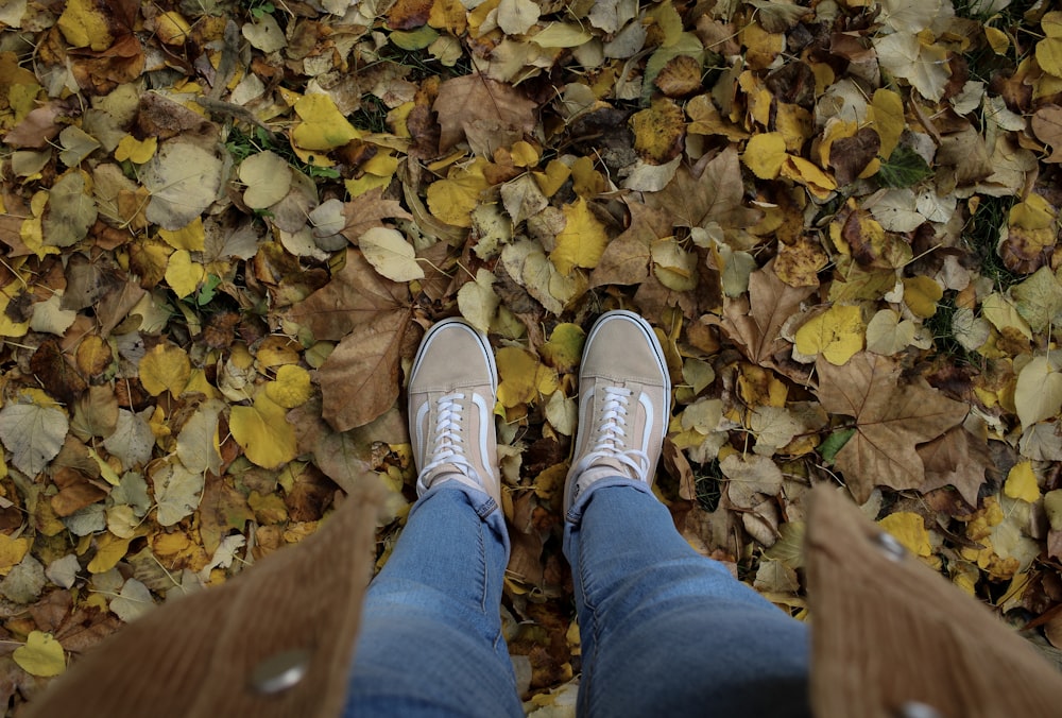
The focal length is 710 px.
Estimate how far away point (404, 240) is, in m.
0.803
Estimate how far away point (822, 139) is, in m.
0.777
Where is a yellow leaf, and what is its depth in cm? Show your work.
Pixel: (263, 432)
Edges: (244, 407), (286, 462)
Span in pixels = √((286 − 244)² + (462 − 407)²) = 69 px
Actual span ≈ 7.9 cm
Depth = focal length × actual span ÷ span in pixels = 710 × 7.9 ÷ 69 = 81.3 cm
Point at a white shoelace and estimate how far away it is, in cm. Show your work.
Pixel: (615, 437)
Edges: (613, 387), (616, 461)
Span in pixels = √((616 − 613)² + (461 − 387)²) = 74 px
Actual span ≈ 8.8 cm
Depth = focal length × actual span ÷ span in pixels = 710 × 8.8 ÷ 74 = 84.4 cm
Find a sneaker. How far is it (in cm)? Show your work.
Pixel: (619, 405)
Edges: (566, 513), (634, 313)
Span in pixels = √((634 − 566)² + (513 − 313)²) = 211 px
Actual span ≈ 25.0 cm
Depth = focal length × actual span ÷ span in pixels = 710 × 25.0 ÷ 211 = 84.1 cm
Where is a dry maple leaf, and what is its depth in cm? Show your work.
Pixel: (361, 341)
Edges: (355, 426), (359, 252)
Span in pixels = √((359 − 355)² + (426 − 252)²) = 174 px
Actual span ≈ 19.8 cm
Depth = focal length × actual span ÷ span in pixels = 710 × 19.8 ÷ 174 = 80.8 cm
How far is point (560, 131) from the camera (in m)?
0.804
